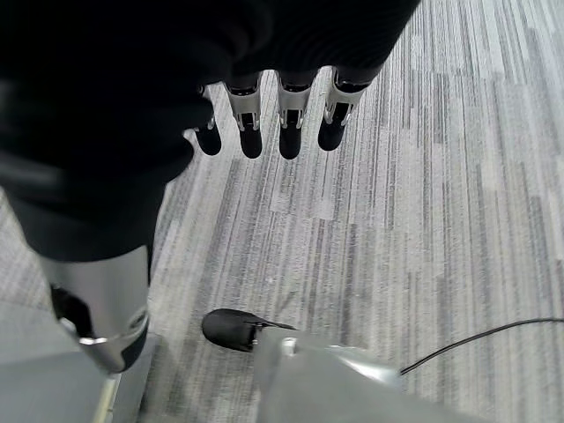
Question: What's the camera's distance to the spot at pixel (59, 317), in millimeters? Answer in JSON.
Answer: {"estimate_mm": 76}

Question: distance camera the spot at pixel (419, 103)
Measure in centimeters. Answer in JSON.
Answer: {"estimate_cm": 71.3}

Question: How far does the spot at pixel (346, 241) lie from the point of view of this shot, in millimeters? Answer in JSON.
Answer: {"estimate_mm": 591}

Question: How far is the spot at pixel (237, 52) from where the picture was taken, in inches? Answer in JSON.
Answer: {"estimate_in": 2.5}

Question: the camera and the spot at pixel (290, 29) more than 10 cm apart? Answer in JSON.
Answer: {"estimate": false}

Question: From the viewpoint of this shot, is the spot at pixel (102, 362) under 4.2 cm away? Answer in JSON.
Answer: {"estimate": false}

